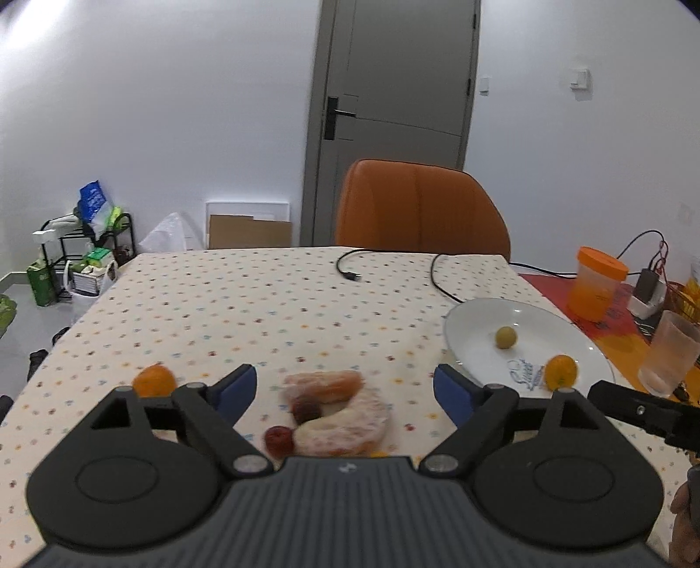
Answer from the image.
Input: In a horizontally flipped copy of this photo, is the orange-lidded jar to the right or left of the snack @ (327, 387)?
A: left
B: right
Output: A
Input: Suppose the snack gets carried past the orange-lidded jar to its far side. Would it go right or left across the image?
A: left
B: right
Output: B
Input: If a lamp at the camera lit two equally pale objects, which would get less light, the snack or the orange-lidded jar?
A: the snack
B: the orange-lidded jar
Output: B
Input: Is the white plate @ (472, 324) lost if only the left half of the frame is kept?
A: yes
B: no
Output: A
